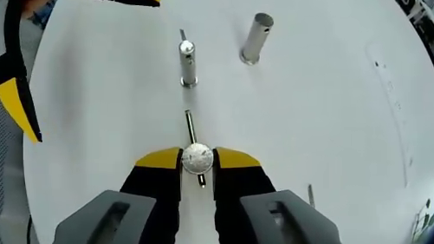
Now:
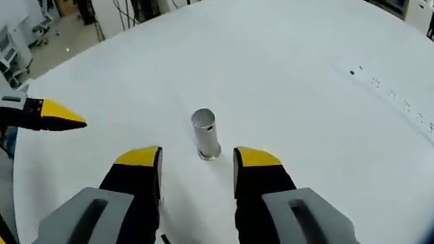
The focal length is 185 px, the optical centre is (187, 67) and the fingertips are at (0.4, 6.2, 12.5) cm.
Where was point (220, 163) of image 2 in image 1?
[255, 71]
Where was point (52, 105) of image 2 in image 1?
out of view
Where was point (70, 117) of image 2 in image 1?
out of view
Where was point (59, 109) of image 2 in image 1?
out of view
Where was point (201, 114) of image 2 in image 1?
[263, 16]
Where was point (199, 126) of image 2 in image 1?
[260, 24]
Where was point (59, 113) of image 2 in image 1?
out of view
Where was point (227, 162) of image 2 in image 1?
[261, 74]
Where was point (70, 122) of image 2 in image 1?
out of view
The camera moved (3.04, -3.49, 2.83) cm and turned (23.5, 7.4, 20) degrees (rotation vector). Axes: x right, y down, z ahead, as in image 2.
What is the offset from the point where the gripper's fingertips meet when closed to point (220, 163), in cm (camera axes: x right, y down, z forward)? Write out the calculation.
Same point in image 1: (255, 71)
Lens distortion: too large to triangulate
Estimated depth ~ 17.2 cm
Right of the camera ~ 3.4 cm
Down from the camera ~ 10.0 cm
From the fingertips = (right, down, depth) - fingertips = (3.4, 10.0, 17.2) - (0.4, 6.2, 12.5) = (3.0, 3.8, 4.7) cm
Would closing now pinch that exact spot? no
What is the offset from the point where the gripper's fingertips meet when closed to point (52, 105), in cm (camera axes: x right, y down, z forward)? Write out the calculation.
Same point in image 1: out of view, so can't triangulate
Estimated depth ~ 14.0 cm
Right of the camera ~ -13.1 cm
Down from the camera ~ 3.7 cm
From the fingertips = (right, down, depth) - fingertips = (-13.1, 3.7, 14.0) - (0.4, 6.2, 12.5) = (-13.5, -2.5, 1.5) cm
Would closing now pinch that exact spot? no
